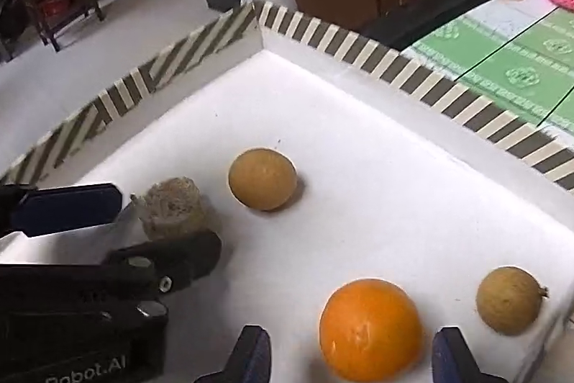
**Question:** Exceeds 2 cm in width: the orange @ column 370, row 324? True or false?
**Answer:** True

**Question:** what is distance of the orange @ column 370, row 324 to the camera
(Unit: centimetres) Number only.
**Answer:** 12.7

